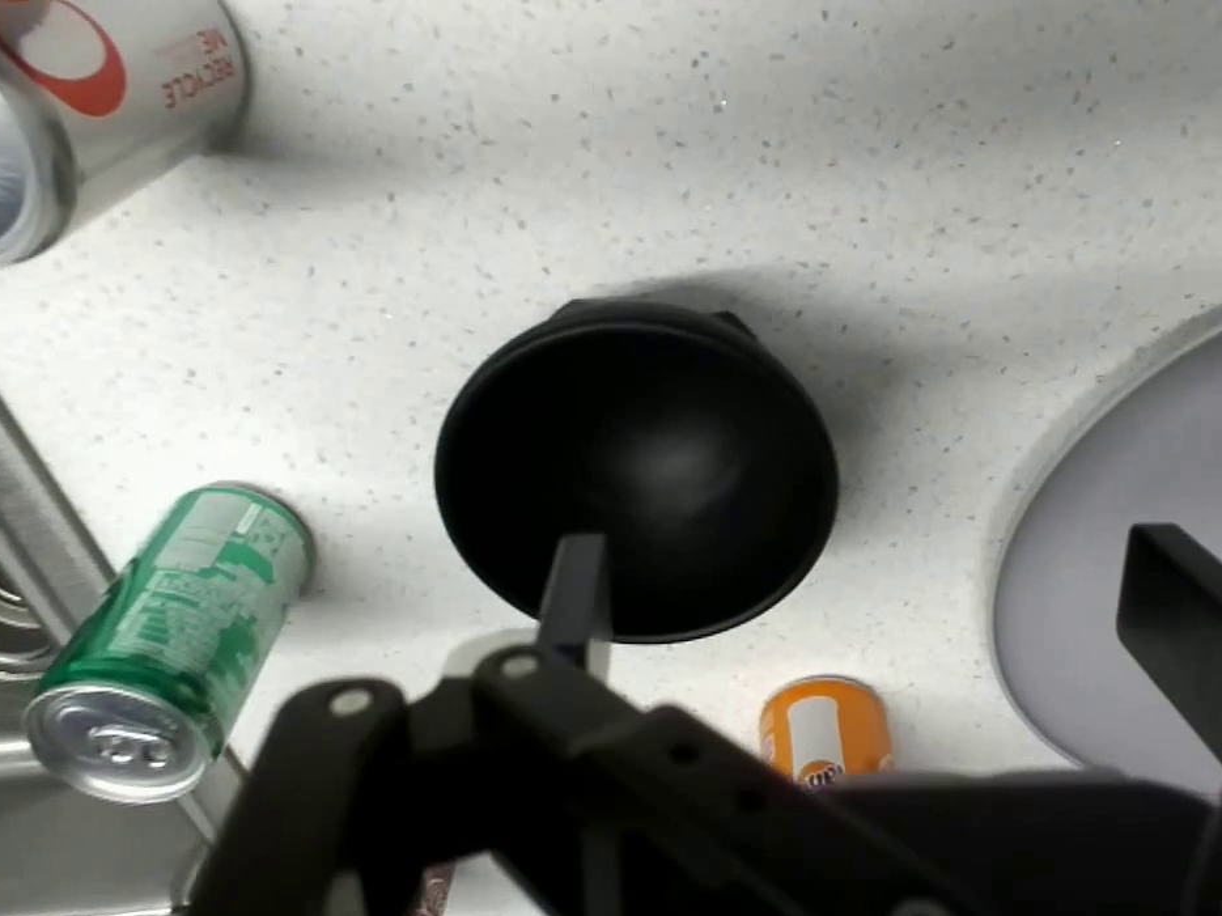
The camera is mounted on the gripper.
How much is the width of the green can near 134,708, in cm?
about 5.6 cm
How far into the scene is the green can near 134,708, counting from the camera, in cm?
about 28.7 cm
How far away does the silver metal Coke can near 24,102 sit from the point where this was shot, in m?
about 0.191 m
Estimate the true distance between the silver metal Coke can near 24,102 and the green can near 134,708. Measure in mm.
about 178 mm
